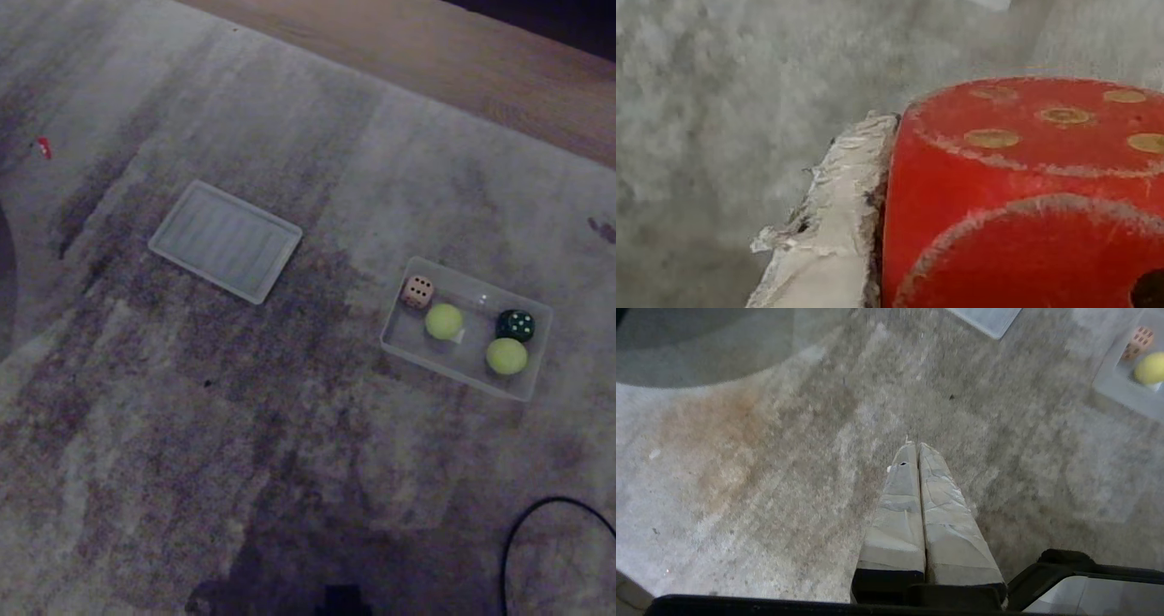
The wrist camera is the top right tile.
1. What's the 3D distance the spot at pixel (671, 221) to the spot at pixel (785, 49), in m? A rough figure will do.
My estimate is 0.18 m.
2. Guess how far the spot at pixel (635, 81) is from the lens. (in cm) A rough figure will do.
The depth is 67 cm.
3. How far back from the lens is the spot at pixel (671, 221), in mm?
Maybe 649 mm.
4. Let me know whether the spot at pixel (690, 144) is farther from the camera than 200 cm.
no
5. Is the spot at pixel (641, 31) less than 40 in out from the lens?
yes
